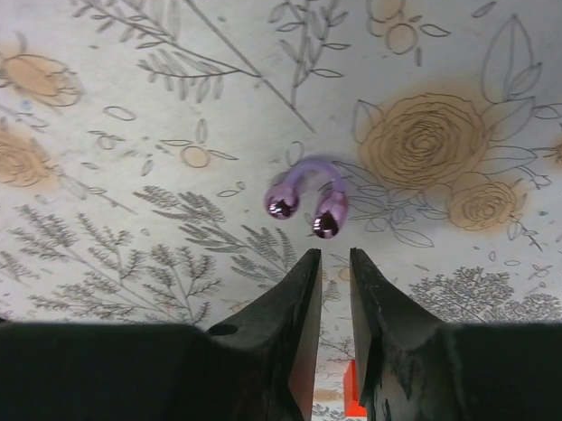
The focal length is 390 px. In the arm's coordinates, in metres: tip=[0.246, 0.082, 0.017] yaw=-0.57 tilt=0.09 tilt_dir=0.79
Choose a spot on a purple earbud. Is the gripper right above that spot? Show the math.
Purple earbud: pixel (281, 199)
Going straight down, the gripper lands at: (334, 227)
Gap right in the image ≈ -0.018 m
Gap up in the image ≈ 0.023 m
Image right, in the arm's axes = (cos(yaw), sin(yaw)) = (cos(-0.57), sin(-0.57)) = (0.842, -0.540)
Image up, in the arm's axes = (-sin(yaw), cos(yaw)) = (0.540, 0.842)
Move = gap right · image right + gap up · image up = -0.018 · (0.842, -0.540) + 0.023 · (0.540, 0.842) = (-0.003, 0.029) m
Target = tip + move = (0.246, 0.082) + (-0.003, 0.029) = (0.243, 0.111) m
Distance to move = √((-0.003)² + 0.029²) = 0.029 m
Lined up (within 0.02 m)? 0.029 ≥ 0.02, so no
